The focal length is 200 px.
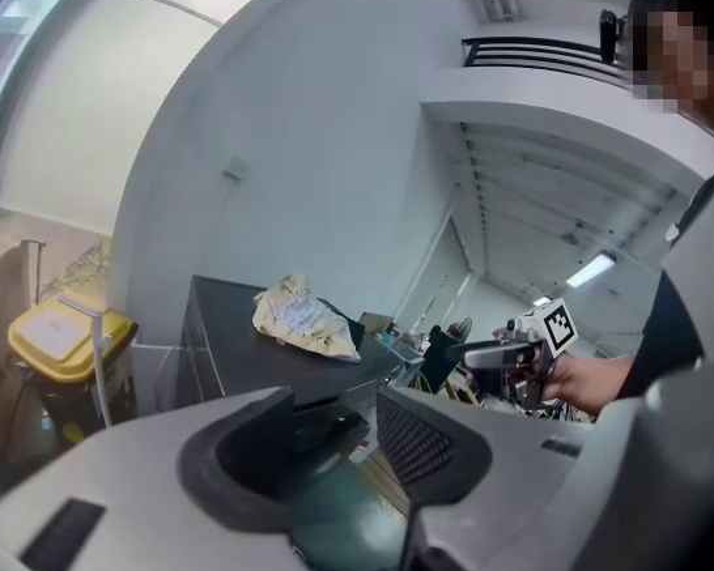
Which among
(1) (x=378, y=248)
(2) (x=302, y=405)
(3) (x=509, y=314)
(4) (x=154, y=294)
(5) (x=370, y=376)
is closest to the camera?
(2) (x=302, y=405)

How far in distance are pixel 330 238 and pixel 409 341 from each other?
291.4 centimetres

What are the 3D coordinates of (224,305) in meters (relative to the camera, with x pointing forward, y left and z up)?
(0.439, 0.342, -0.049)

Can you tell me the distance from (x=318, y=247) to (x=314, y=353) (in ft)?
2.505

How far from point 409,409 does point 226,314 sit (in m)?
0.476

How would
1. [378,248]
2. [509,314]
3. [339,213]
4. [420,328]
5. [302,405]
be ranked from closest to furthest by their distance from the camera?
[302,405]
[339,213]
[378,248]
[420,328]
[509,314]

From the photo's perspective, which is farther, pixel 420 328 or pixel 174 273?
pixel 420 328

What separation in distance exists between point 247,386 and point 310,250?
2.936 ft

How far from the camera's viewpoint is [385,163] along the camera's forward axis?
1.184 meters

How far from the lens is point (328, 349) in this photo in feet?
1.497

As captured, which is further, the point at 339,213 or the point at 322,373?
the point at 339,213

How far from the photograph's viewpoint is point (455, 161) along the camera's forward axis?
1753 millimetres

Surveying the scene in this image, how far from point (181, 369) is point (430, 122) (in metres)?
2.180

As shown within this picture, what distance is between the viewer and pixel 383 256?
1613mm

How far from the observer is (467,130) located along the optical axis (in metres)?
1.468

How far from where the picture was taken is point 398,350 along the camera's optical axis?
6.445 feet

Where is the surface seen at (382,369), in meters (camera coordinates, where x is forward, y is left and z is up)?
(0.548, -0.078, -0.244)

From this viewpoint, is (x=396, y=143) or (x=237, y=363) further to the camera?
(x=396, y=143)

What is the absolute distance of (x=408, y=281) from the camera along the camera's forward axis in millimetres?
2165

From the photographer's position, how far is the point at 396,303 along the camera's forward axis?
2192 mm

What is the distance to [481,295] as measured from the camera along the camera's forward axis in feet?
16.366

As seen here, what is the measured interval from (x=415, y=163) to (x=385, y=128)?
436mm

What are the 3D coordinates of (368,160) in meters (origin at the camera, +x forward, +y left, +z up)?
(1.081, -0.079, 0.755)
